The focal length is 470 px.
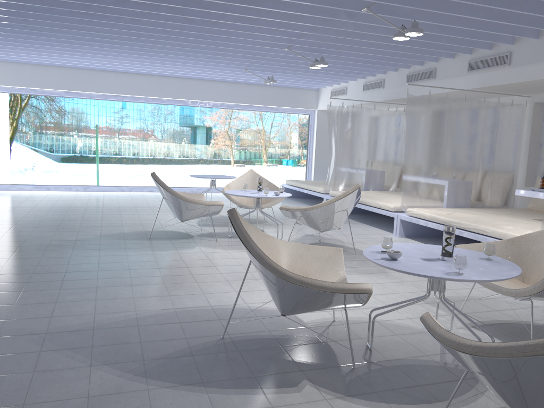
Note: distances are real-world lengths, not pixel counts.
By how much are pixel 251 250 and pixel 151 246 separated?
2.85m

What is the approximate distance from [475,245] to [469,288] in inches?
27.5

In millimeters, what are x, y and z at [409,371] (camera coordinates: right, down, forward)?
(707, 856, 2415)

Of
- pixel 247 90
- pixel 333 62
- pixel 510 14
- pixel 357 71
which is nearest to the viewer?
pixel 510 14

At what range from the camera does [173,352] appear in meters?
2.50

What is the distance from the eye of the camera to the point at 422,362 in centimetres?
252

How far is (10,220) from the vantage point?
611 centimetres

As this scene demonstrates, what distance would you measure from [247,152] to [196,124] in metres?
1.50

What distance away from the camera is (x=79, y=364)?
91.5 inches

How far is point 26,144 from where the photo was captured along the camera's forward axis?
35.1 feet

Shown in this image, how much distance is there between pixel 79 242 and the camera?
197 inches

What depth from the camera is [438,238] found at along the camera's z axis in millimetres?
6253

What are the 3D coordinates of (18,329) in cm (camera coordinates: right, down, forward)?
(-145, 72, 270)

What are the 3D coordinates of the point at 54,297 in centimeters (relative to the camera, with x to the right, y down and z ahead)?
(-151, 65, 327)

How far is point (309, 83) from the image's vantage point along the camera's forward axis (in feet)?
33.1

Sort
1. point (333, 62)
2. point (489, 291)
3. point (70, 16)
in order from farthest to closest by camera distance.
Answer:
point (333, 62) → point (70, 16) → point (489, 291)

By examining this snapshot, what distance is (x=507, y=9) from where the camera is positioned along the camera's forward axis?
14.2 feet

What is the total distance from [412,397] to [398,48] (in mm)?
5255

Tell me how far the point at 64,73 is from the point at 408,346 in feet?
28.7

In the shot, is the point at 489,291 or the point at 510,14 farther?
the point at 510,14

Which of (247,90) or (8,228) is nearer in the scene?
(8,228)

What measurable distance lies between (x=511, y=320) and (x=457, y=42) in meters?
3.86

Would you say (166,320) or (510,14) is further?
(510,14)
